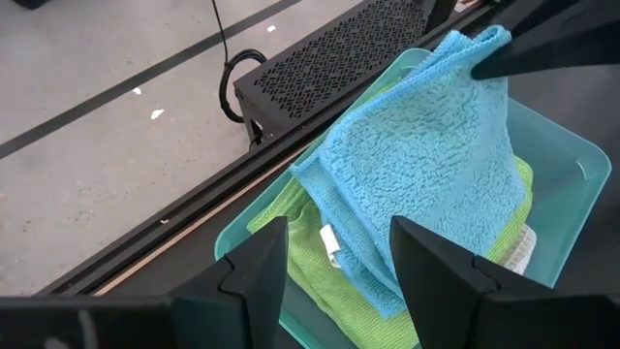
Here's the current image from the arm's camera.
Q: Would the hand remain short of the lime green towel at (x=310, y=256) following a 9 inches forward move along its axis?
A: no
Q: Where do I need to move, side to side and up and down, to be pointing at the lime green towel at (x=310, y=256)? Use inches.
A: 0.5 inches to the left; 3.1 inches down
